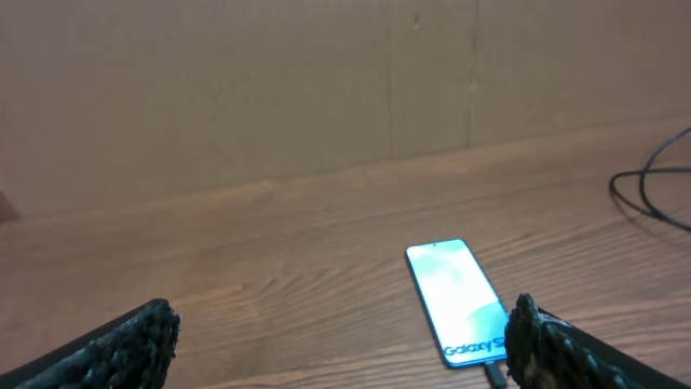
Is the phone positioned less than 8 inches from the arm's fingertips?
Nope.

